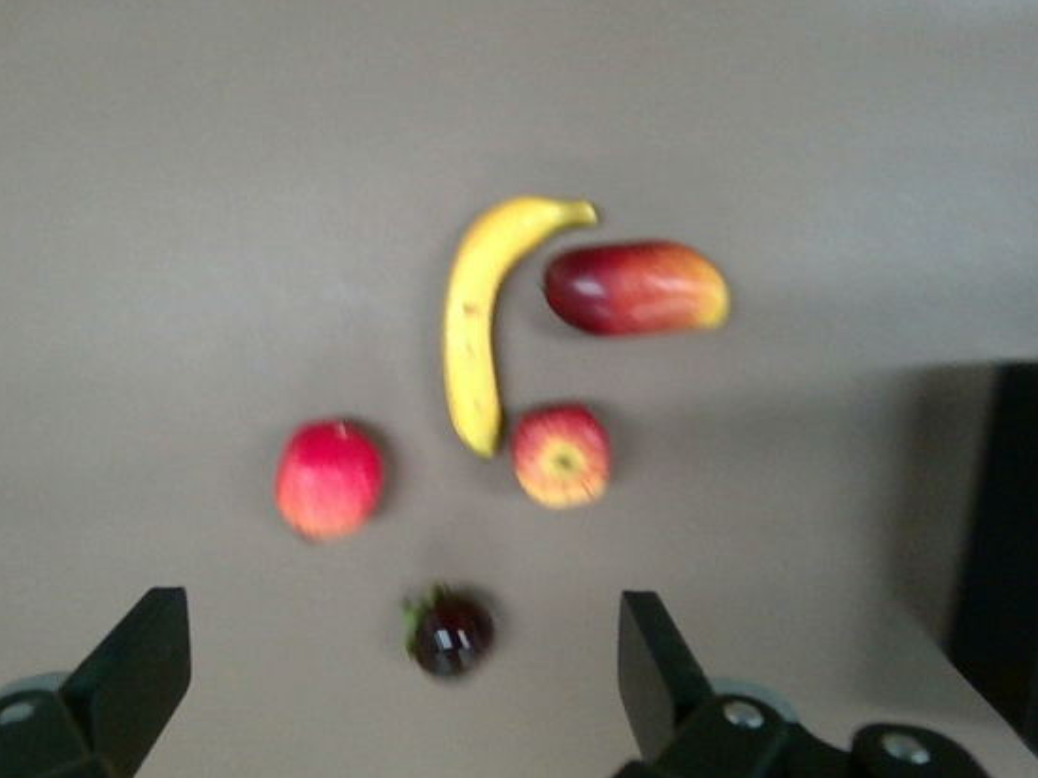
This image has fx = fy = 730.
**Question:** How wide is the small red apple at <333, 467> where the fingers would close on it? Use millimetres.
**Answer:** about 72 mm

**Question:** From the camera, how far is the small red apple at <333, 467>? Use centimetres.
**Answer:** about 49.4 cm

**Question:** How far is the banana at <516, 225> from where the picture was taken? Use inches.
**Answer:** about 19.8 in

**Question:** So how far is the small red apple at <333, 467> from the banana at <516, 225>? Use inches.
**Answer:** about 8.1 in

